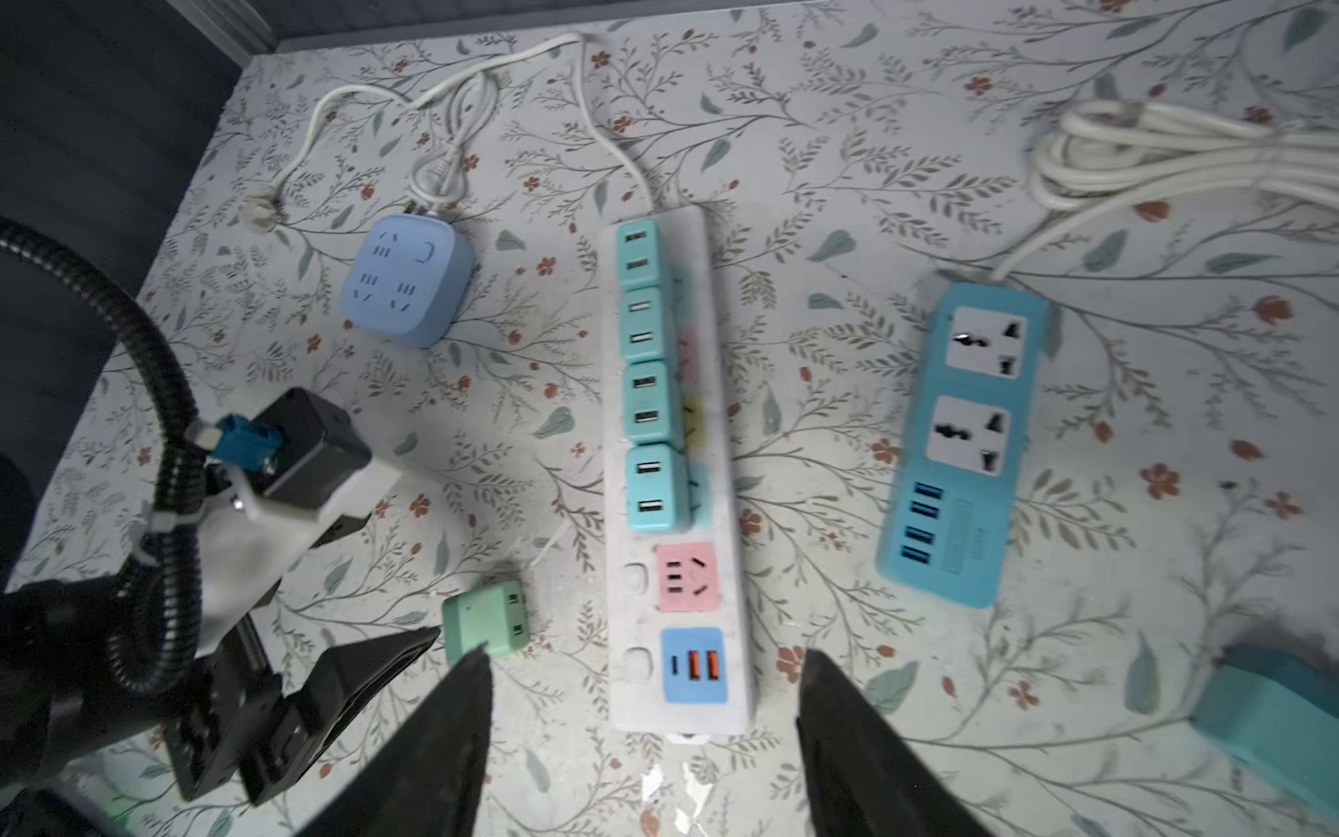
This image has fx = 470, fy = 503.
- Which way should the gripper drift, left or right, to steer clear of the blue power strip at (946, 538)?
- left
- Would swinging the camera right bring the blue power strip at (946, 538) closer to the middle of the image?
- yes
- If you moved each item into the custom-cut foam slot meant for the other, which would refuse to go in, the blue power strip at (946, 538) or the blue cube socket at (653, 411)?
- the blue power strip
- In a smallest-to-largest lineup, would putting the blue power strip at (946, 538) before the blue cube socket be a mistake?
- yes
